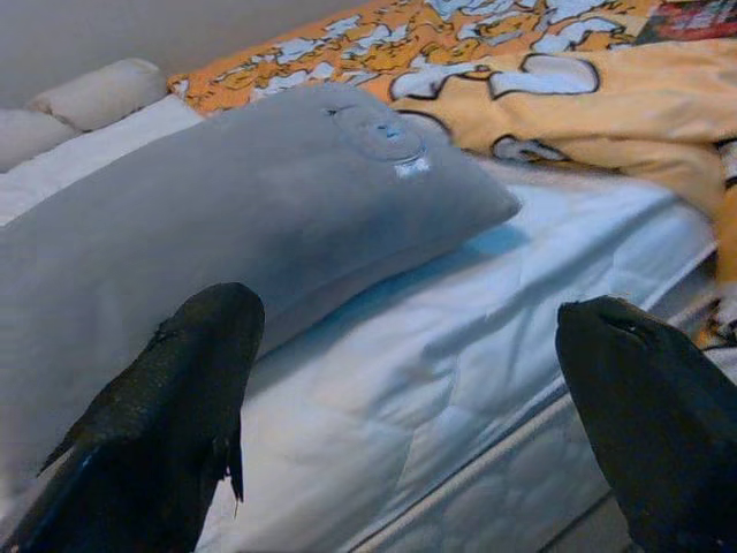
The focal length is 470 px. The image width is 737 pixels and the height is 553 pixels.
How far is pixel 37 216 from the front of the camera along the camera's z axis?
33.6cm

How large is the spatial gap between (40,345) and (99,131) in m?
0.89

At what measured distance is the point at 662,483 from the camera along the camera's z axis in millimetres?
68

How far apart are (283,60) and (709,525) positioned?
1.15 m

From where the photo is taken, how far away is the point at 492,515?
0.37m

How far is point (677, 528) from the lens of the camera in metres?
0.07

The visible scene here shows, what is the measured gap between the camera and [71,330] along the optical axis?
0.27 meters

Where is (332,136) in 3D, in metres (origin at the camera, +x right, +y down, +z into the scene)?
(-0.027, -0.097, 0.321)

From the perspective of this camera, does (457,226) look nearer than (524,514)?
Yes

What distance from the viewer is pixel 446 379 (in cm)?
32.6

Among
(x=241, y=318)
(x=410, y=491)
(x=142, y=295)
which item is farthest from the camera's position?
(x=410, y=491)

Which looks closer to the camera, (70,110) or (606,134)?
(606,134)

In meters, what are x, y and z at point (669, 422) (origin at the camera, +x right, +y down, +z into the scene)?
(0.042, 0.020, 0.066)

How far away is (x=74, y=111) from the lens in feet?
3.29

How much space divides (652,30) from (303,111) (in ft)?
1.77

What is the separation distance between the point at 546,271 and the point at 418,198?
121 mm

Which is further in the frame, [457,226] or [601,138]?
[601,138]

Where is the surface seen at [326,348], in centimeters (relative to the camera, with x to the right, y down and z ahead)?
(-3.3, 5.1, 34.5)

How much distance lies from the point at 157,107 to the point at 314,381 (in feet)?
3.03

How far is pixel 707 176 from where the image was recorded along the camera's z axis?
381 millimetres

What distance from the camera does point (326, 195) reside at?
0.967ft

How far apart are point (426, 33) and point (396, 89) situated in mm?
431

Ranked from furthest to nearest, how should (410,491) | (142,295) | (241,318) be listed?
1. (410,491)
2. (142,295)
3. (241,318)
